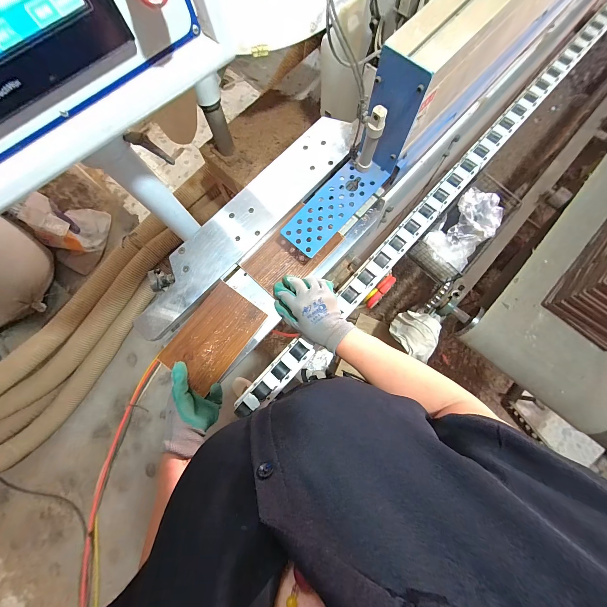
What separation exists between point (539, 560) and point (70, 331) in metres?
1.780

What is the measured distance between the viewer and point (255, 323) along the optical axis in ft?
1.595

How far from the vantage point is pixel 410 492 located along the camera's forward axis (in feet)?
0.582

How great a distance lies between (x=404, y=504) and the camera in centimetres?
17.3

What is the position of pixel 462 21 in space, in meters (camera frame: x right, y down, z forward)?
(0.200, -0.353, 0.322)

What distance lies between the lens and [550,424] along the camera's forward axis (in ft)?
4.160

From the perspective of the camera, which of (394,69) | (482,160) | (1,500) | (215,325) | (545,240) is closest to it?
(394,69)

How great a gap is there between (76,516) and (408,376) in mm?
1858

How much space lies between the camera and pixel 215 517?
0.201 meters

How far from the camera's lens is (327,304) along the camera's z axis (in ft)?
1.457

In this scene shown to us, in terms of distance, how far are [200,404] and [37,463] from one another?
1670mm

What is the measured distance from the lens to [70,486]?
4.350ft

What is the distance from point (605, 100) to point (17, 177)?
157.5 cm

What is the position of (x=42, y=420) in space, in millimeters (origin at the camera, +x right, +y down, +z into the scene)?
(-1365, 613, 1348)

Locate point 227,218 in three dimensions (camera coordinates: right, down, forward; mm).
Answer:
(-152, -171, 516)

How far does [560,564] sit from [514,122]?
2.471 ft

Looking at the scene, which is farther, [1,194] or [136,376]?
[136,376]

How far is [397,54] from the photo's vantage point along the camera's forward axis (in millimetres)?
325

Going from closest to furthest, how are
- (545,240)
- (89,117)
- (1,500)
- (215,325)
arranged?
(89,117) < (215,325) < (545,240) < (1,500)

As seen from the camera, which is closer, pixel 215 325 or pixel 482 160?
pixel 215 325

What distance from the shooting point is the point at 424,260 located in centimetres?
65.1

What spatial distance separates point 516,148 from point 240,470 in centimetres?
207.0

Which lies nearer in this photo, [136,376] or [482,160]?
[482,160]
